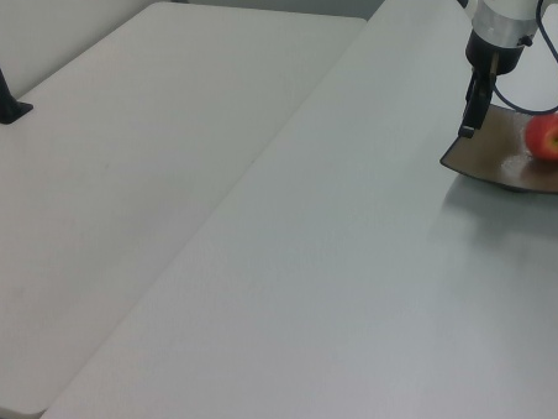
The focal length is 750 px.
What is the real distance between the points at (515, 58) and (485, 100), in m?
0.068
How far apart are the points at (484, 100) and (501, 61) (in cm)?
5.7
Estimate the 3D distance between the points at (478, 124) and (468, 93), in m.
0.048
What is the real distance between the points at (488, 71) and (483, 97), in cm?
3.6
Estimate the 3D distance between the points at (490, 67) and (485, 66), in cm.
0.7
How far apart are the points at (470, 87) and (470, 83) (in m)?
0.005
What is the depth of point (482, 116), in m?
1.041
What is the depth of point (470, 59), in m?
1.030
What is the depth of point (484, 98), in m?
1.021
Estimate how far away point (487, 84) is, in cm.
103.9
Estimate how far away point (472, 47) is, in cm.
101.9
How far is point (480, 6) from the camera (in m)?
0.966
